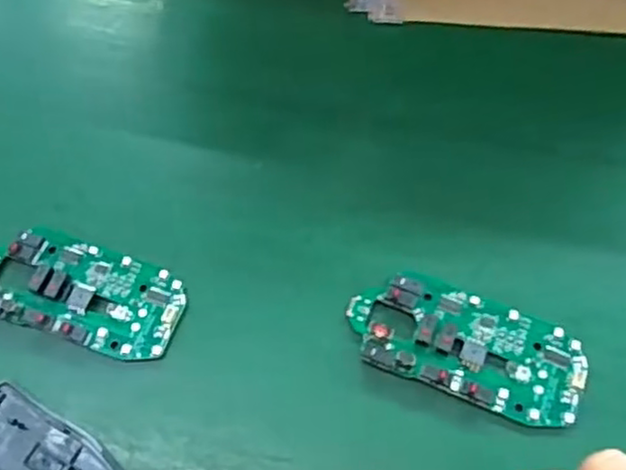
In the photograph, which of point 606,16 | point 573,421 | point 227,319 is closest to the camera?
point 573,421

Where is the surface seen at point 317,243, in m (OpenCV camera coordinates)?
(0.002, 0.004, 0.318)

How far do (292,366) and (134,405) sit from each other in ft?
0.227

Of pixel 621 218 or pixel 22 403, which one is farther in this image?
pixel 621 218

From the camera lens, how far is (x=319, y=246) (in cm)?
31.7

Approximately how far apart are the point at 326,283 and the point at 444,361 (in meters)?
0.063

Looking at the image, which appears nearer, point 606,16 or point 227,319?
point 227,319

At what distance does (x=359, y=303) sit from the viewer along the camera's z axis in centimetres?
29.6

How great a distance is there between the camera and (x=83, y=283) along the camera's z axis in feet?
1.002

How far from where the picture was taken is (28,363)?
29.3 cm

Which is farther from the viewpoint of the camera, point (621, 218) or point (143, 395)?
point (621, 218)

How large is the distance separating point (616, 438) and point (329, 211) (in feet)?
0.507

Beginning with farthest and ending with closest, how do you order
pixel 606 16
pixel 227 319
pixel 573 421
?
1. pixel 606 16
2. pixel 227 319
3. pixel 573 421

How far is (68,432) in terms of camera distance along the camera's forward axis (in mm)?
281

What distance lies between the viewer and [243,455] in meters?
0.276

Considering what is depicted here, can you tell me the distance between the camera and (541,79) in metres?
0.346

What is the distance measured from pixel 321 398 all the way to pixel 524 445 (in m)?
0.083

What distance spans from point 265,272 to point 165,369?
6.2 cm

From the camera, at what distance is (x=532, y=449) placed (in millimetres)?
269

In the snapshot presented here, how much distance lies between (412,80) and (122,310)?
0.185 metres

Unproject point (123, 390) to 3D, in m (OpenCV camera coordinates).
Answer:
(-0.082, 0.067, 0.288)

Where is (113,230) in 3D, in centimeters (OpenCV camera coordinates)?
(-9.5, -0.2, 31.7)

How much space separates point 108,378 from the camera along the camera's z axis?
0.290 meters
